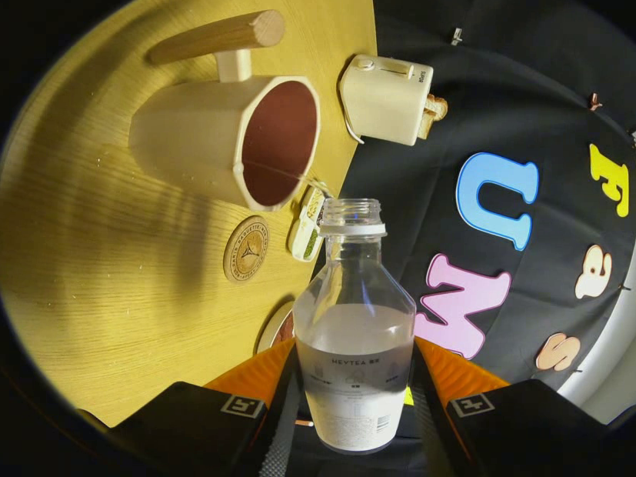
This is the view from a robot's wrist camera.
Say the depth of the bottle at x=354, y=331. [mm] Format: JSON
Answer:
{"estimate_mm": 98}
From where this photo was taken, how far away is the round wooden coaster at x=246, y=248 (mm)? Format: JSON
Answer:
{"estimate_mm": 275}
What's the range from the camera to the cup at x=227, y=140 (mm)? Format: JSON
Answer:
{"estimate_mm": 82}
